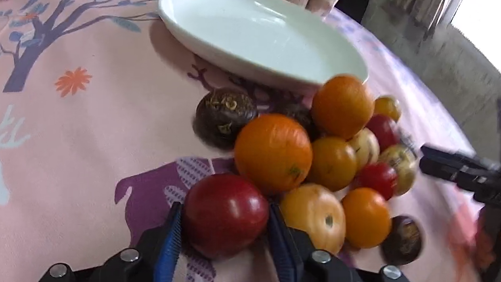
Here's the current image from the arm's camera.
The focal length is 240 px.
Operator: Could you figure out which of the white plate and the red round fruit seen at (225,210) is farther away?
(1) the white plate
(2) the red round fruit
Robot: 1
Operator: Planning a pinch grasp on the red round fruit seen at (225,210): how wide is it?
(1) 4.0 centimetres
(2) 6.7 centimetres
Robot: 1
Operator: How far does the red apple seen at (383,128) lie from the point of view of this shot?
(1) 10.5 centimetres
(2) 31.5 centimetres
(3) 18.2 centimetres
(4) 6.1 centimetres
Robot: 3
